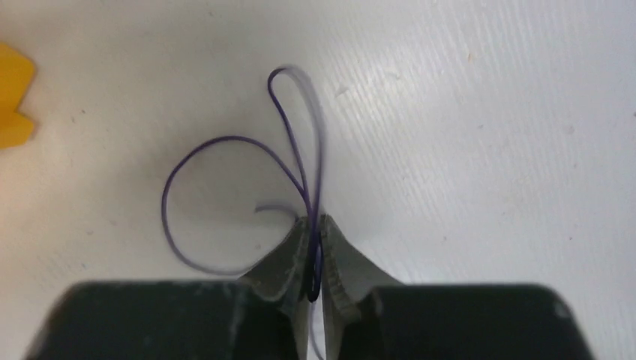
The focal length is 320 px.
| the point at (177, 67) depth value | 13.1 centimetres |
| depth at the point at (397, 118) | 14.2 centimetres |
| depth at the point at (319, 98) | 13.8 centimetres |
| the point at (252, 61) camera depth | 13.2 centimetres |
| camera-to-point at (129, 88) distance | 13.1 centimetres |
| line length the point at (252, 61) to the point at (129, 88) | 5.1 centimetres |
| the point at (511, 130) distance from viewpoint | 14.8 centimetres |
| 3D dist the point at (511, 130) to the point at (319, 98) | 9.1 centimetres |
